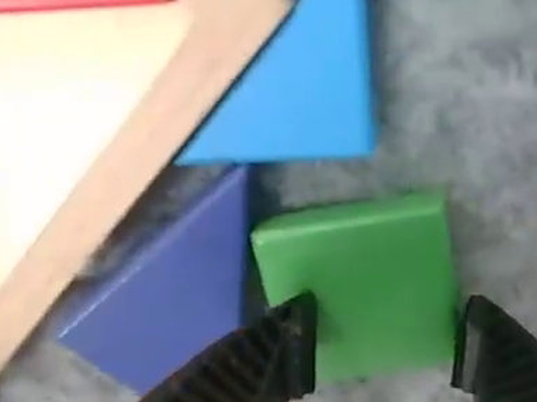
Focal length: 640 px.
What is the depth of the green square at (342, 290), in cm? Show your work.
Physical size ≈ 3.4 cm
Edges: (268, 301), (453, 275)
Apparent size = √((453 - 268)² + (301 - 275)²) = 187 px
Depth = focal length · physical size / apparent size = 640 · 3.4 / 187 = 11.6 cm
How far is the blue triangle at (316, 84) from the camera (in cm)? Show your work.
Physical size ≈ 2.2 cm
Edges: (266, 46), (376, 131)
Apparent size = √((376 - 266)² + (131 - 46)²) = 139 px
Depth = focal length · physical size / apparent size = 640 · 2.2 / 139 = 10.1 cm
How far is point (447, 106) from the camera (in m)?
0.11
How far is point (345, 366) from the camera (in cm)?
12.5
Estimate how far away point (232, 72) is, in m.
0.10
